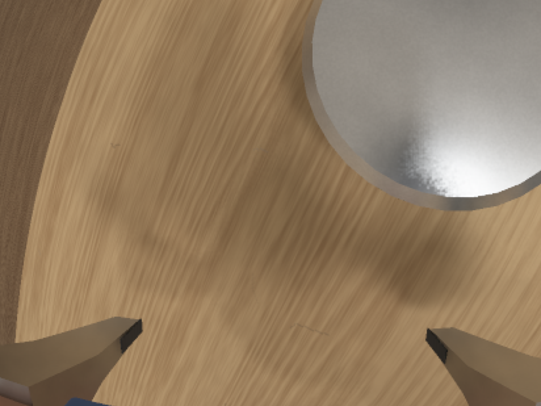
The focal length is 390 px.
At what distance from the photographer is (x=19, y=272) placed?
1.325m

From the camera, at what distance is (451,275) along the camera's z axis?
12.4cm

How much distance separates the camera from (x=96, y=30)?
16.6cm

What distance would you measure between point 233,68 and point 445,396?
0.503 feet

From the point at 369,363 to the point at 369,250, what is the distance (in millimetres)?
45

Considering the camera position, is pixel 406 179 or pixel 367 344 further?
pixel 367 344

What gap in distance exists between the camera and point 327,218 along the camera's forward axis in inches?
5.39

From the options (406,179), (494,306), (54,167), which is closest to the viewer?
(406,179)

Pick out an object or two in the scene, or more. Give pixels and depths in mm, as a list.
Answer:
- can (447,66): 87 mm

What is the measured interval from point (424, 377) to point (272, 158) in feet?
0.337

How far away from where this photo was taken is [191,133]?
0.152 m

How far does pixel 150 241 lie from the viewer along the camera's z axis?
0.164m

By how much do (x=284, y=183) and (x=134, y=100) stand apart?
0.257 ft

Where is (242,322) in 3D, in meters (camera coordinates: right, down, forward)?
(-0.012, 0.049, 0.153)

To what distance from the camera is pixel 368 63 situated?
0.093 m

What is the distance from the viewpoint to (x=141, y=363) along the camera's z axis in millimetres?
176

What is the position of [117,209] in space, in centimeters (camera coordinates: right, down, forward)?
(-7.1, 0.4, 16.9)
